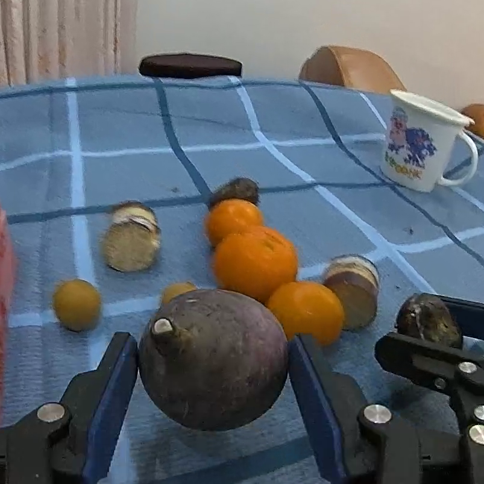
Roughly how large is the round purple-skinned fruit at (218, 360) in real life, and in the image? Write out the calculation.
True size ≈ 4.6 cm
Edges: (139, 360), (287, 360)
Size in the image = 287 - 139 = 148 px
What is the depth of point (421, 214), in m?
0.323
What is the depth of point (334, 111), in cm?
46.3
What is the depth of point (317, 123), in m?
0.450
